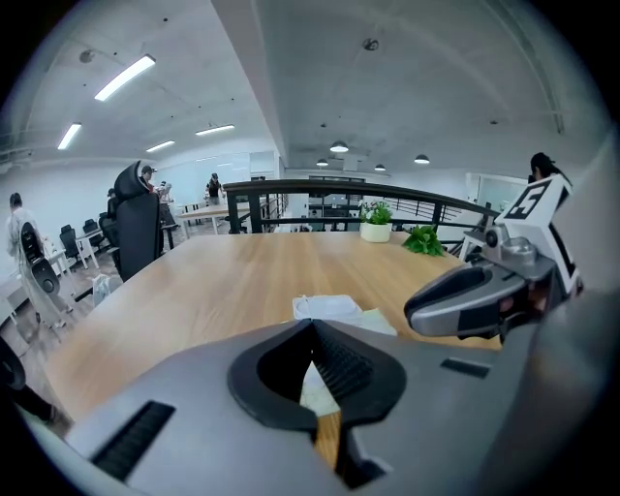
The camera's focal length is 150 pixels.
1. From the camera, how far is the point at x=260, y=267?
40.1cm, roughly.
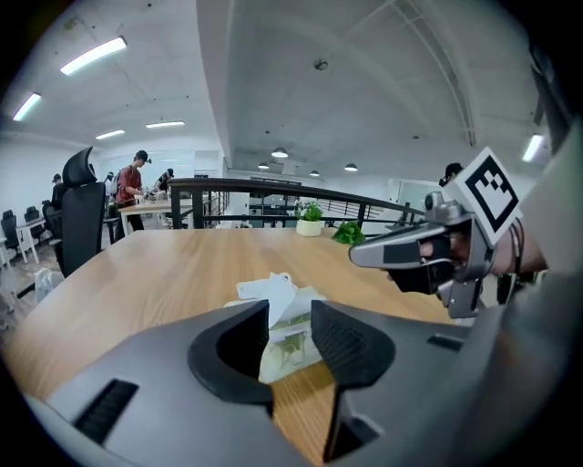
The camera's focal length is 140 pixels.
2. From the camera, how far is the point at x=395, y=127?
289.0cm, roughly.
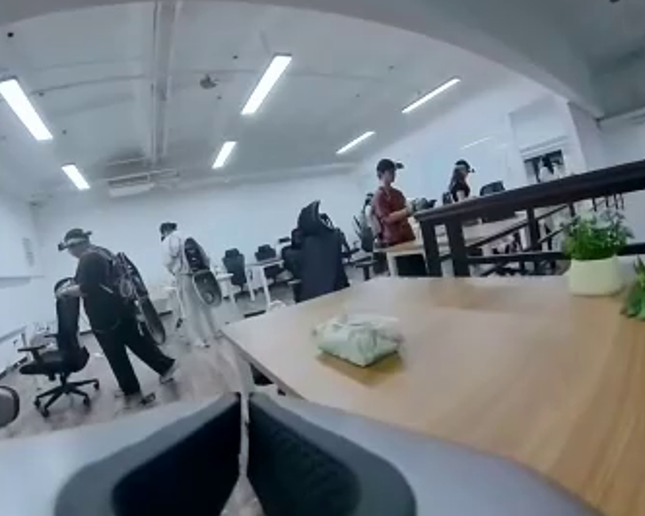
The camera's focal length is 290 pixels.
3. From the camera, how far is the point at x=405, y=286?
114.5cm, roughly.
